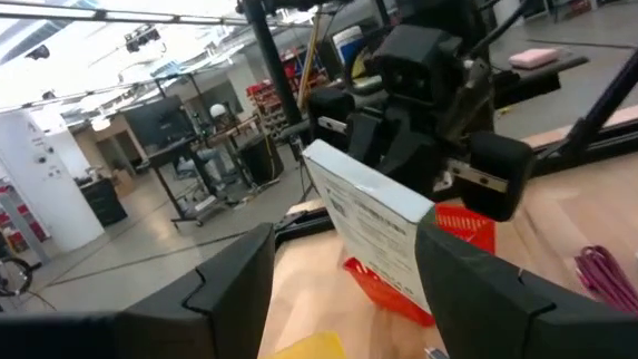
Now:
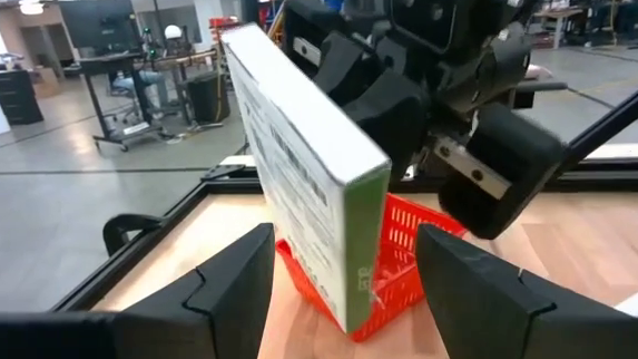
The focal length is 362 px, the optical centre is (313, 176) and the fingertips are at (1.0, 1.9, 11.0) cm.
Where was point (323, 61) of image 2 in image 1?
[351, 134]
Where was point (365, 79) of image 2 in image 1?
[385, 138]
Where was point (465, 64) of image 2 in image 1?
[449, 108]
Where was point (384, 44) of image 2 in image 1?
[391, 111]
